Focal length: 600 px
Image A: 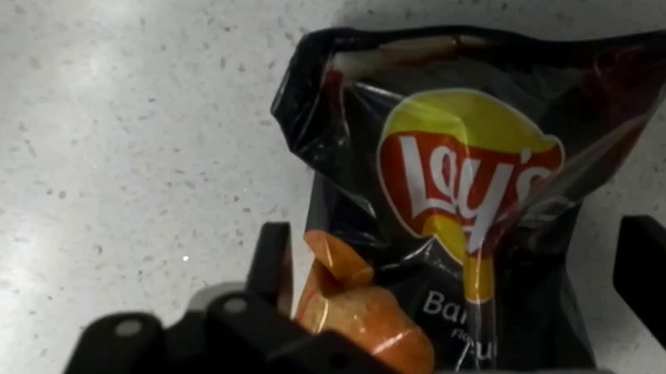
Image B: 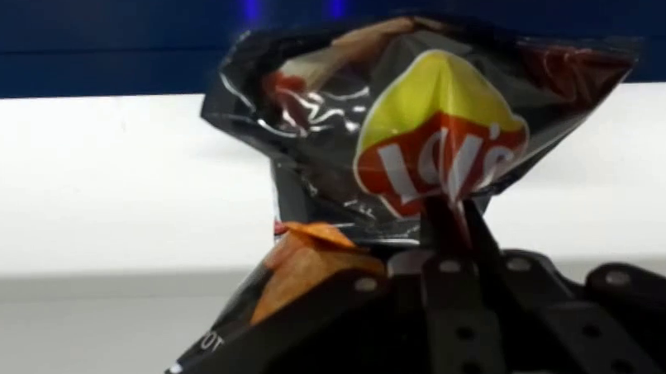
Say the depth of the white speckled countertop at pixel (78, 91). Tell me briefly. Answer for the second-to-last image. It's about 20.5 cm away.
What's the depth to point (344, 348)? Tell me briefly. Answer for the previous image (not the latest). 9.4 cm, roughly.
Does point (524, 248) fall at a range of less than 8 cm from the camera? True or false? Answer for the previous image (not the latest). False.
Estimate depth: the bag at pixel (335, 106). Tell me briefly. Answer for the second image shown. 15.1 cm or so.
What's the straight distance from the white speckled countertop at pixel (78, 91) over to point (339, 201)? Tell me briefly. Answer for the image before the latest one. The distance is about 9.6 cm.
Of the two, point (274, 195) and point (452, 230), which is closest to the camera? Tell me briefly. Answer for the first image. Should be point (452, 230).
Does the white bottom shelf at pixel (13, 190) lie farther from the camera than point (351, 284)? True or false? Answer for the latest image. True.
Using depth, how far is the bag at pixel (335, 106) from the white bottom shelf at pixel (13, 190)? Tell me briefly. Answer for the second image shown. Close to 23.8 cm.
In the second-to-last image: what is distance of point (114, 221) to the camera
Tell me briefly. Close to 22.0 cm.
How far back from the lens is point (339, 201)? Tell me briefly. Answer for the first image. Close to 19.3 cm.
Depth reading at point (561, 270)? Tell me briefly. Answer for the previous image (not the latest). 20.6 cm or so.
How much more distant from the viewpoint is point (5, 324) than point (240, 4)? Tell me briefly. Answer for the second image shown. Point (5, 324) is 25.1 cm farther back.
